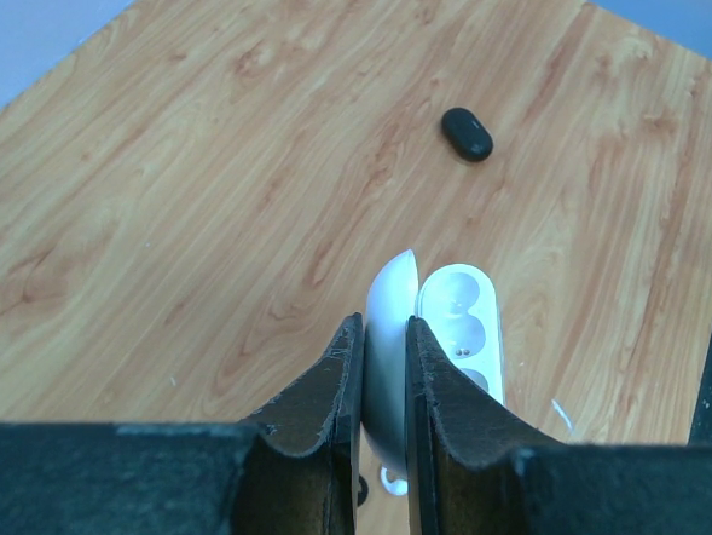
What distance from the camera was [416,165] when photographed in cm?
53.9

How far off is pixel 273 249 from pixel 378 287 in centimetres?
34.3

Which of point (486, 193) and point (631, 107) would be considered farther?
point (631, 107)

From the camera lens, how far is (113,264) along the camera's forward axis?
18.21 inches

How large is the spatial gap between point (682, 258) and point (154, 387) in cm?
52.0

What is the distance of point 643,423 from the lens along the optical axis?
1.454ft

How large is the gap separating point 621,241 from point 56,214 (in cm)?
54.2

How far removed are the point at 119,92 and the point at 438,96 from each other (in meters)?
0.334

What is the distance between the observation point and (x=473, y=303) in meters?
0.158

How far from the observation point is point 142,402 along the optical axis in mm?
416

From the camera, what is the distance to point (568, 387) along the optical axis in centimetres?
45.1

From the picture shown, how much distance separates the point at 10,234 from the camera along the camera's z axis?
0.465 metres

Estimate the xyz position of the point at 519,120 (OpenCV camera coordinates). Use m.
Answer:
(0.185, -0.166, 0.579)

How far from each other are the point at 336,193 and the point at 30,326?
28.1 cm

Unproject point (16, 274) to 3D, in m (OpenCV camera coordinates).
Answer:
(-0.281, 0.005, 0.450)

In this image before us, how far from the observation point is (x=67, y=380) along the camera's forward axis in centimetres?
41.8

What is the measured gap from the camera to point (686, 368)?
469mm

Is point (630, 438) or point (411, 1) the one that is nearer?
point (630, 438)

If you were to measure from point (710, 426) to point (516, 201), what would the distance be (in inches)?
10.84

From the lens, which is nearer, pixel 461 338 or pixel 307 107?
pixel 461 338

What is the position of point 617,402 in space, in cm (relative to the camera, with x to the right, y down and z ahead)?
(23.3, 12.0, 44.9)

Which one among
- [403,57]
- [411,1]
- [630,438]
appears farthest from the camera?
[411,1]

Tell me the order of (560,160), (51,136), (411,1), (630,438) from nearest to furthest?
1. (630,438)
2. (51,136)
3. (560,160)
4. (411,1)
